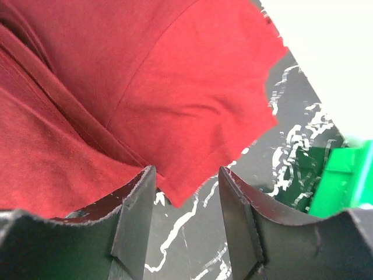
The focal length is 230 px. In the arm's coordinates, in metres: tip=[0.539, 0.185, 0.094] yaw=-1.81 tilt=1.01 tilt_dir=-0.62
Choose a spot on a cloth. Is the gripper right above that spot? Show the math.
Cloth: at (146, 87)
Where the gripper would land: (146, 166)
Offset right in the image ≈ -0.001 m
Offset up in the image ≈ 0.074 m
Image right, in the arm's axes = (cos(yaw), sin(yaw)) = (cos(-1.81), sin(-1.81)) = (-0.237, -0.972)
Image up, in the arm's axes = (-sin(yaw), cos(yaw)) = (0.972, -0.237)
Move = offset right * image right + offset up * image up = -0.001 * (-0.237, -0.972) + 0.074 * (0.972, -0.237) = (0.072, -0.017) m
Goal = tip + move = (0.539, 0.185) + (0.072, -0.017) = (0.611, 0.168) m
Distance to move = sqrt(0.072^2 + (-0.017)^2) = 0.074 m
Lined up (within 0.02 m)? 0.074 >= 0.02, so no
